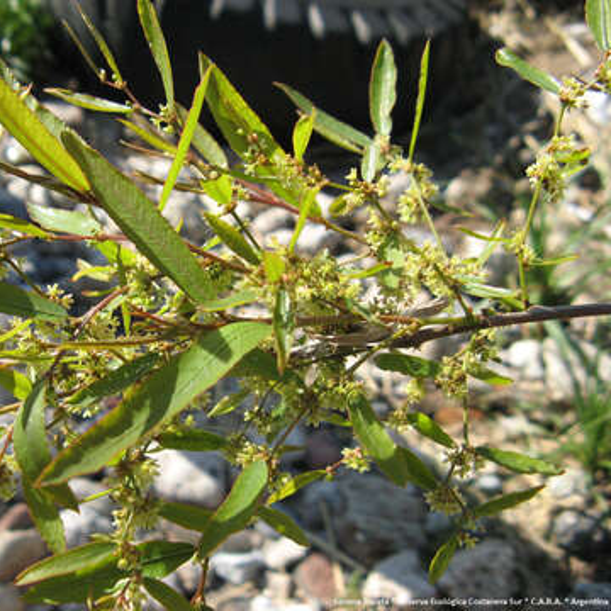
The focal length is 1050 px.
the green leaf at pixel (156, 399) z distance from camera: 10 inches
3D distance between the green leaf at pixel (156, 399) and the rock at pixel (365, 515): 13 inches
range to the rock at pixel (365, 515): 22 inches
